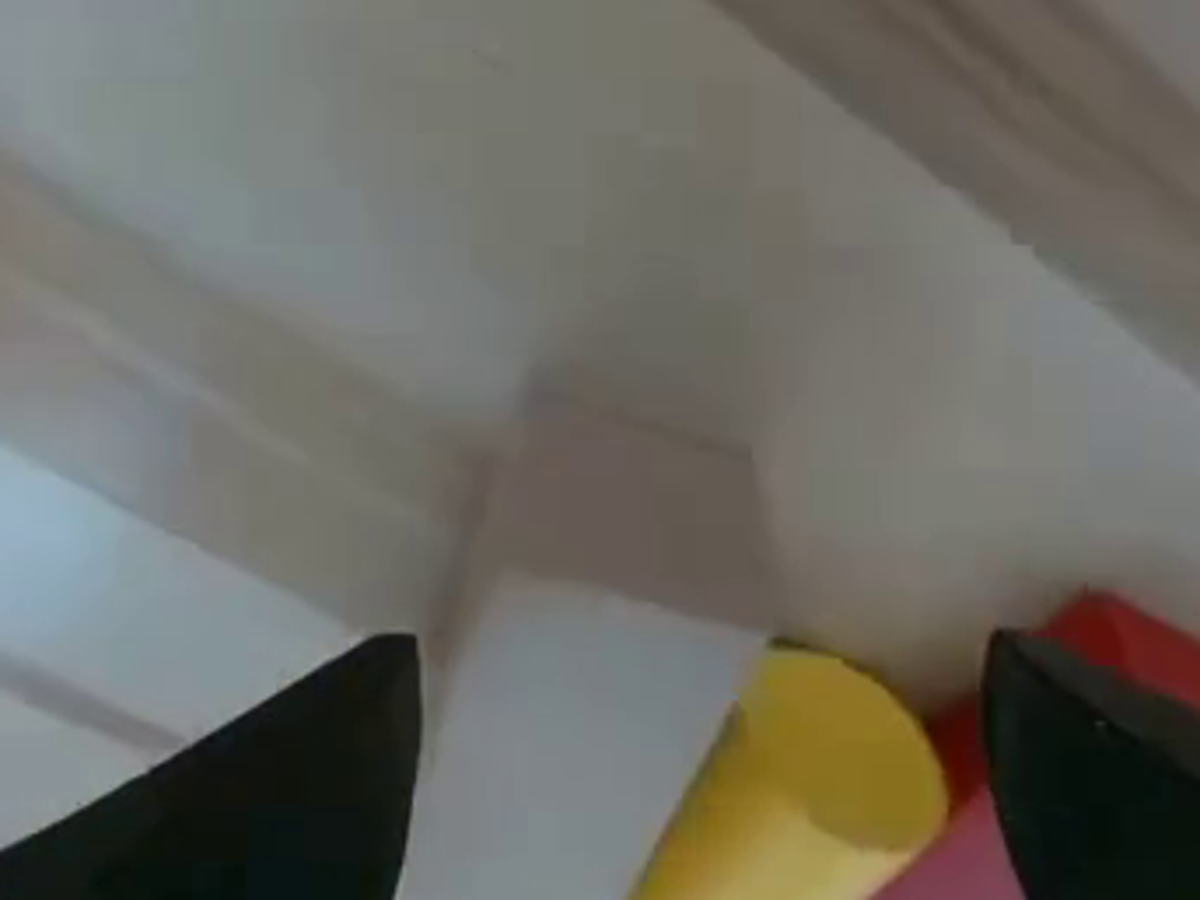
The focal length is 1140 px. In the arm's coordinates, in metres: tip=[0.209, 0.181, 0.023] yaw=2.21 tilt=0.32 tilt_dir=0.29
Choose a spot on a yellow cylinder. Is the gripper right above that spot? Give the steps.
Yellow cylinder: at (743, 852)
Where the gripper would land: (712, 636)
Offset right in the image ~ 0.005 m
Offset up in the image ~ -0.036 m
Image right, in the arm's axes = (cos(yaw), sin(yaw)) = (cos(2.21), sin(2.21)) = (-0.597, 0.803)
Image up, in the arm's axes = (-sin(yaw), cos(yaw)) = (-0.803, -0.597)
Move = offset right * image right + offset up * image up = 0.005 * (-0.597, 0.803) + (-0.036) * (-0.803, -0.597) = (0.026, 0.026) m
New position = tip + move = (0.209, 0.181) + (0.026, 0.026) = (0.235, 0.207) m
Distance to move = sqrt(0.026**2 + 0.026**2) = 0.037 m
Lined up (within 0.02 m)? 0.037 >= 0.02, so no
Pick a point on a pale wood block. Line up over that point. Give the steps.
Pale wood block: at (603, 611)
Where the gripper would land: (712, 636)
Offset right in the image ~ -0.011 m
Offset up in the image ~ 0.003 m
Image right, in the arm's axes = (cos(yaw), sin(yaw)) = (cos(2.21), sin(2.21)) = (-0.597, 0.803)
Image up, in the arm's axes = (-sin(yaw), cos(yaw)) = (-0.803, -0.597)
Move = offset right * image right + offset up * image up = -0.011 * (-0.597, 0.803) + 0.003 * (-0.803, -0.597) = (0.004, -0.011) m
New position = tip + move = (0.209, 0.181) + (0.004, -0.011) = (0.213, 0.170) m
Distance to move = sqrt(0.004**2 + (-0.011)**2) = 0.012 m
Lined up before the move (within 0.02 m)? 0.012 < 0.02, so yes
